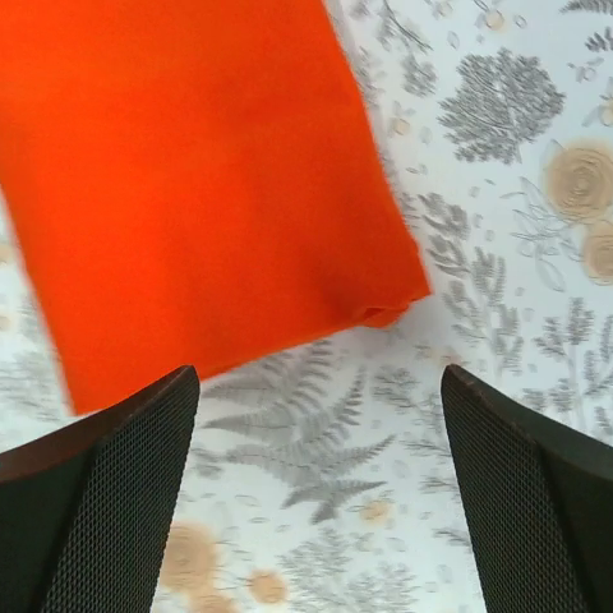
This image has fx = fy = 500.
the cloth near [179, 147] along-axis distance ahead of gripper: 159 mm
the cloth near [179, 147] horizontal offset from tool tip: 77 mm to the left
